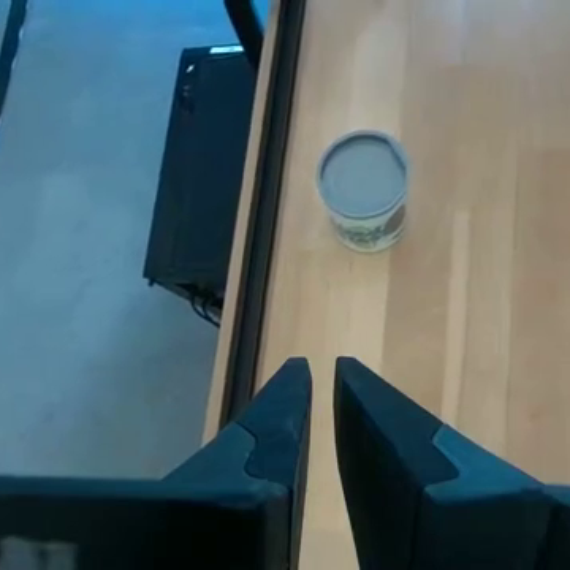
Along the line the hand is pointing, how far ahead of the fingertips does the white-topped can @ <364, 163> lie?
27.3 cm
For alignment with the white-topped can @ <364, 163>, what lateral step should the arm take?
Right: 5.4 cm
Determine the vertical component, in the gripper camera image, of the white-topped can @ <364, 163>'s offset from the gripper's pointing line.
Up: 1.6 cm
